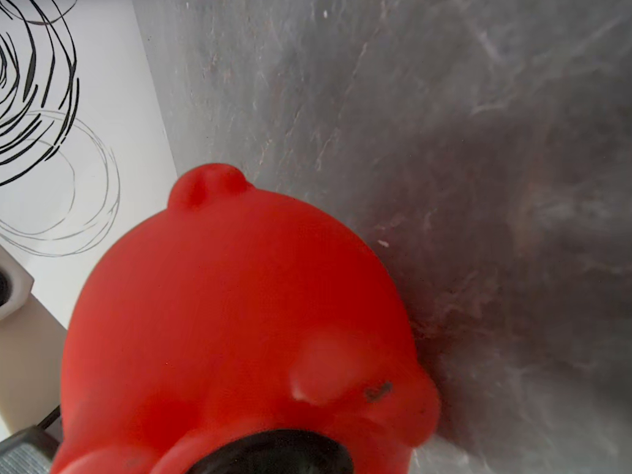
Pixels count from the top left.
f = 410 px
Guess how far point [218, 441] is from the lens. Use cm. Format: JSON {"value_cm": 8}
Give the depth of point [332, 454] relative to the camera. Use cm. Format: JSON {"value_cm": 9}
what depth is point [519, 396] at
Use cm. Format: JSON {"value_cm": 10}
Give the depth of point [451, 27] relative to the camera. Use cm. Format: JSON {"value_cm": 9}
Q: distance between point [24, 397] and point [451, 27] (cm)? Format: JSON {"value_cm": 21}
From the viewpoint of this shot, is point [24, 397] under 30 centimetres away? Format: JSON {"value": true}
